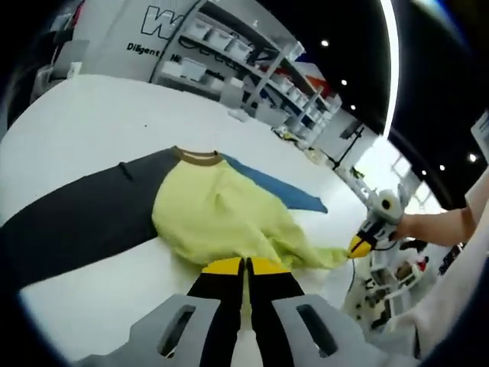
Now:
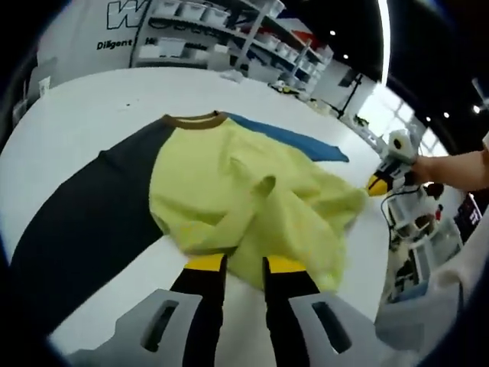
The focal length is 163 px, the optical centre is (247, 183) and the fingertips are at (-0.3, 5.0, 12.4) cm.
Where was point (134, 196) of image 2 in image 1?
[142, 206]
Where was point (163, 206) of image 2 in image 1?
[161, 219]
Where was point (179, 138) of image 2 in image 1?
[181, 170]
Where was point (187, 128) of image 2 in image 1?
[189, 162]
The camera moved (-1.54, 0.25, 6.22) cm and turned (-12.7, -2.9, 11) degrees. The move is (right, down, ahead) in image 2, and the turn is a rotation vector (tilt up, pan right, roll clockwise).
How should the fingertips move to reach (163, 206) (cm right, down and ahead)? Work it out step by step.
In image 1: (161, 219)
Lens distortion: too large to triangulate
Estimated depth: about 14.1 cm
Right of the camera: about -8.2 cm
Down from the camera: about 2.3 cm
From the fingertips = (right, down, depth) - fingertips = (-8.2, 2.3, 14.1) - (-0.3, 5.0, 12.4) = (-7.9, -2.7, 1.7) cm
Between the fingers? no
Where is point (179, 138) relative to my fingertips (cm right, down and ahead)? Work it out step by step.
In image 1: (181, 170)
Lens distortion: small
Corrected for the turn = (181, 170) rotated by (12.7, 2.9, -11) degrees = (184, 146)
Disparity in y = 146 - 138 = 8 px, too small to triangulate
Estimated depth: about 22.7 cm
Right of the camera: about -10.5 cm
Down from the camera: about -6.9 cm
From the fingertips = (right, down, depth) - fingertips = (-10.5, -6.9, 22.7) - (-0.3, 5.0, 12.4) = (-10.2, -11.9, 10.3) cm
Between the fingers? no
